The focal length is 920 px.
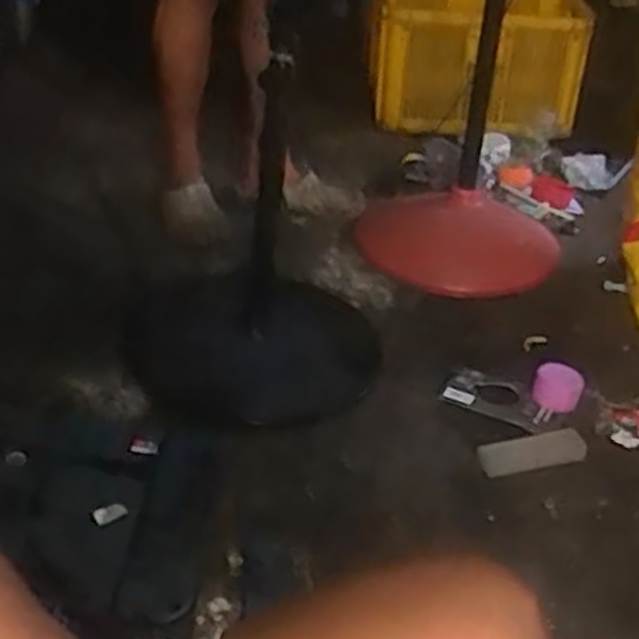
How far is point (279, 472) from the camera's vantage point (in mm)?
1279

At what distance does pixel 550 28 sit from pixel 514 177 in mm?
469

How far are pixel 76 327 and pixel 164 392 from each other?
27.2cm

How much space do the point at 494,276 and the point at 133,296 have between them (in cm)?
66.1

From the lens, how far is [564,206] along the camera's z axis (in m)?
1.89

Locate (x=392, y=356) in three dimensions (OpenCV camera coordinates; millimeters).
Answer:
(113, 58, 1408)

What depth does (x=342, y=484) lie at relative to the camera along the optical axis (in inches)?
49.59

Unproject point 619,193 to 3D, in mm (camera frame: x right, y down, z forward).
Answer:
(627, -263, 1899)

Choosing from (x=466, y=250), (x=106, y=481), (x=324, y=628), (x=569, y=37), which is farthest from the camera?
(x=569, y=37)

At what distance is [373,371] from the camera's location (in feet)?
4.54

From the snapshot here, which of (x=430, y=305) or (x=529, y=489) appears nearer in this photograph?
(x=529, y=489)

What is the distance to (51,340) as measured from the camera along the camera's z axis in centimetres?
155.2

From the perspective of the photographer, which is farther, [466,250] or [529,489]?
[466,250]

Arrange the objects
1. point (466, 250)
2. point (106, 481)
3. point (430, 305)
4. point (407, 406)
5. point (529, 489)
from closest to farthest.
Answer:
point (106, 481) < point (529, 489) < point (407, 406) < point (430, 305) < point (466, 250)

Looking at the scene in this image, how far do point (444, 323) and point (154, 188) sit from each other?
758mm

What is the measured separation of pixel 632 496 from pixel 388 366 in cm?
40.9

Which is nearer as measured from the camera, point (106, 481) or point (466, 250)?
point (106, 481)

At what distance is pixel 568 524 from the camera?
117.8cm

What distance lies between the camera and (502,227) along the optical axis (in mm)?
1753

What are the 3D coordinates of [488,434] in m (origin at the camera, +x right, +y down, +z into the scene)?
(0.247, 0.169, 1.315)

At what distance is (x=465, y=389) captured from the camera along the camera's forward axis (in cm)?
138.3

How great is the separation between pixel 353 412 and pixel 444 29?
1.14m

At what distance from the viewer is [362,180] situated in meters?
2.07
